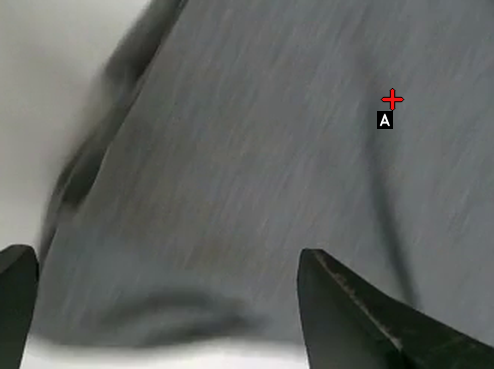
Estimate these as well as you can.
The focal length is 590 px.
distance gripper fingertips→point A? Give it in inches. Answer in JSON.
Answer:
{"estimate_in": 5.5}
